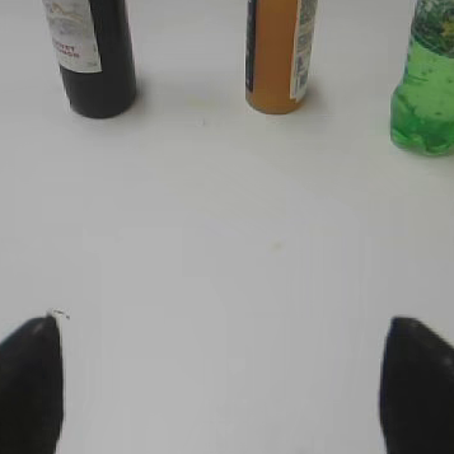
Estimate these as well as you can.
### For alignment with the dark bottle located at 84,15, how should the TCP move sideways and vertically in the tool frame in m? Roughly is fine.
Left: 0.09 meters; up: 0.04 meters.

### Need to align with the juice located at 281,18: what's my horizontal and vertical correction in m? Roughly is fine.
Right: 0.05 meters; up: 0.04 meters.

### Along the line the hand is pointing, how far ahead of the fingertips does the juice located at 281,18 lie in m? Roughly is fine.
Around 0.36 meters.

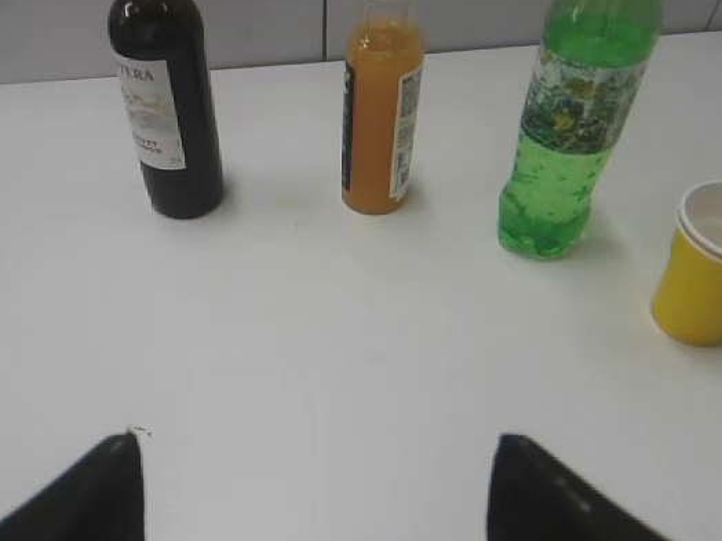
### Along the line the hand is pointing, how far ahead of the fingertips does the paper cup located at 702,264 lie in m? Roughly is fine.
Around 0.26 meters.

